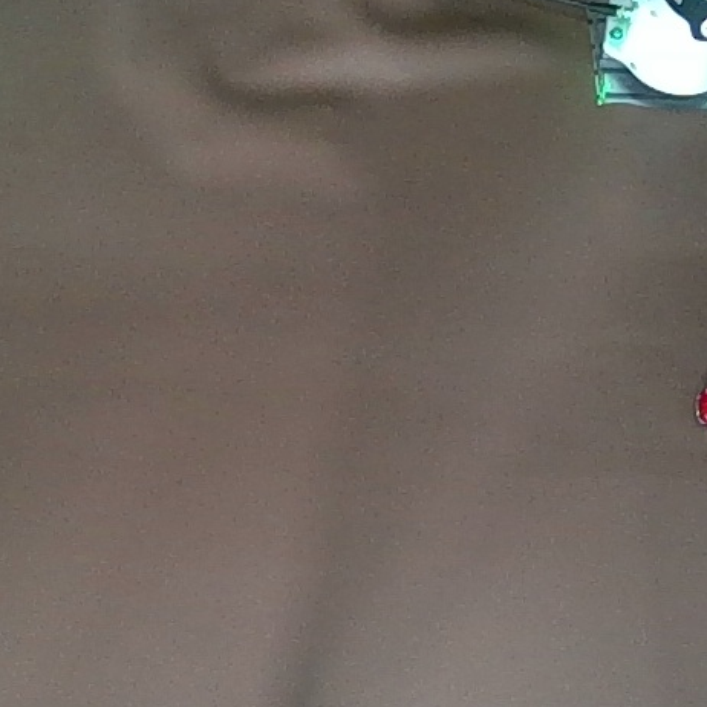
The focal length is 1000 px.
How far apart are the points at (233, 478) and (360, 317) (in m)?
0.241
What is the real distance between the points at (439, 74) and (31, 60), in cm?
51.5
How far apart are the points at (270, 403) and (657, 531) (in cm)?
44.0
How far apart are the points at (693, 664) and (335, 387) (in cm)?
47.2
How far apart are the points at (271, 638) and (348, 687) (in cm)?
9.2
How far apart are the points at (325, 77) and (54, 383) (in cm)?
51.1
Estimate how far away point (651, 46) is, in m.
1.213
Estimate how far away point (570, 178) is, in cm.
120.9
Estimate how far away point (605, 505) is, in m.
1.080
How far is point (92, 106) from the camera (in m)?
1.244
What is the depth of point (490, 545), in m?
1.065
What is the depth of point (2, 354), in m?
1.140
